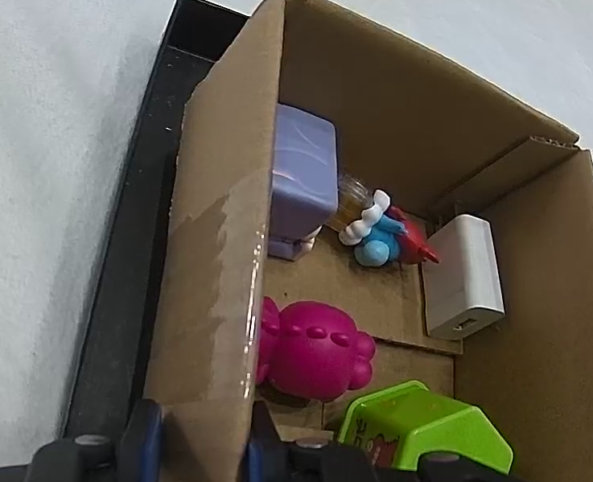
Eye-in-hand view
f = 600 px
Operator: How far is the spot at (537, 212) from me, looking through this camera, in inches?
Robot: 10 inches
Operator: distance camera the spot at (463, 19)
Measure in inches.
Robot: 17 inches
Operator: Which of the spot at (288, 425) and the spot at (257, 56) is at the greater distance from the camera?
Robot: The spot at (288, 425)
